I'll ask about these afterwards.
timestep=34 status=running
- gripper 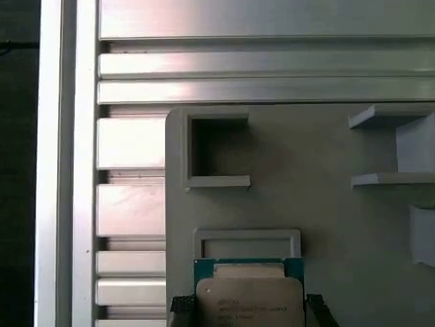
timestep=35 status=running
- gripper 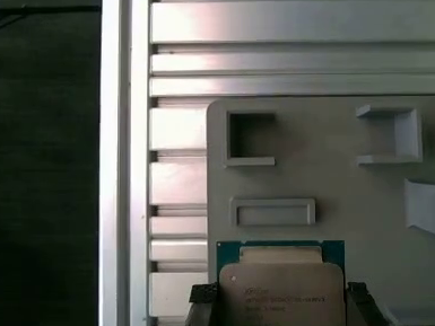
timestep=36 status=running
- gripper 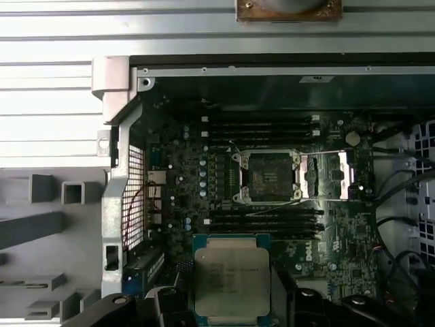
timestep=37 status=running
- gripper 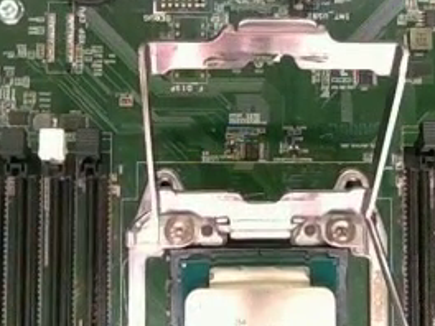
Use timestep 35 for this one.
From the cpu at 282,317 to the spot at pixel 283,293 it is 0.8 centimetres.
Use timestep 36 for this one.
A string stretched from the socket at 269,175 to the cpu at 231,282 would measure 23.1 centimetres.
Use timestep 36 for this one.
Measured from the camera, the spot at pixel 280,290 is 12.4 centimetres away.
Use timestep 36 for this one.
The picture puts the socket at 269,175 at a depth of 36.6 centimetres.
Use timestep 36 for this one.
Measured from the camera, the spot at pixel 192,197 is 36.7 centimetres away.
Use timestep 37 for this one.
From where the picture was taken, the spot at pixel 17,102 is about 19.4 centimetres away.
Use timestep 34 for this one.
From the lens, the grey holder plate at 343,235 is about 22.0 centimetres away.
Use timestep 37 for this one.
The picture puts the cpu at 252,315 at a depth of 18.7 centimetres.
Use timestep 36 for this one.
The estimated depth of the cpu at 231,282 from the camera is 15.1 centimetres.
